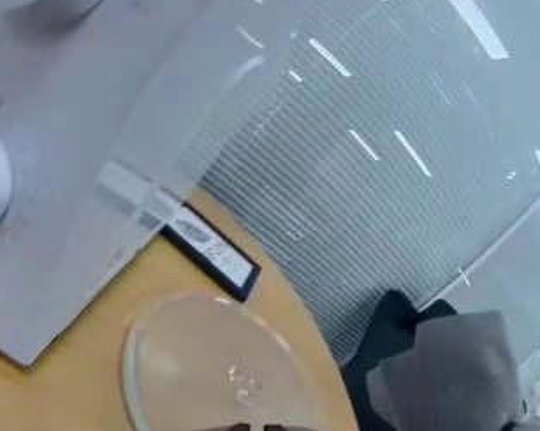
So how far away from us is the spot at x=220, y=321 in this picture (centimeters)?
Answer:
I'd estimate 29 cm.
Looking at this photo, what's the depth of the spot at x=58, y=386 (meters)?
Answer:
The spot at x=58, y=386 sits about 0.11 m away.
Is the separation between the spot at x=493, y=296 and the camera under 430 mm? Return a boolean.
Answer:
false
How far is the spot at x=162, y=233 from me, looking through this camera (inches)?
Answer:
About 14 in from the camera.
